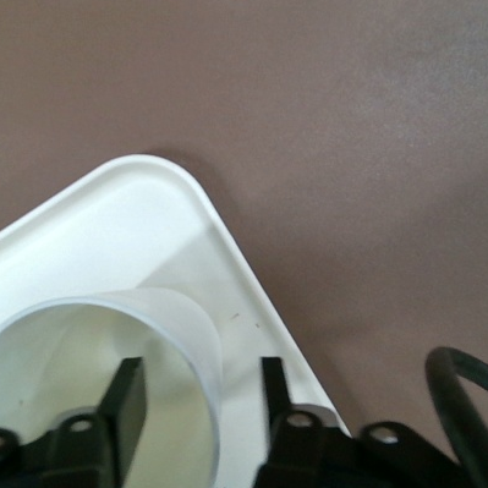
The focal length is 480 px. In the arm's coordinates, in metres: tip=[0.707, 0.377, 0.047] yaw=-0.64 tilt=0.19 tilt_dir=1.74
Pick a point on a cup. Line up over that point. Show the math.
Cup: pixel (58, 354)
Where the gripper would land: (212, 360)
Offset right in the picture ≈ -0.059 m
Offset up in the picture ≈ 0.004 m
Picture right, in the arm's axes = (cos(yaw), sin(yaw)) = (cos(-0.64), sin(-0.64)) = (0.802, -0.597)
Picture up, in the arm's axes = (-sin(yaw), cos(yaw)) = (0.597, 0.802)
Move = offset right * picture right + offset up * picture up = -0.059 * (0.802, -0.597) + 0.004 * (0.597, 0.802) = (-0.045, 0.038) m
Goal = tip + move = (0.707, 0.377) + (-0.045, 0.038) = (0.662, 0.415) m
Length of the move = sqrt((-0.045)^2 + 0.038^2) = 0.059 m
Lined up before moving (within 0.02 m)? 0.059 >= 0.02, so no
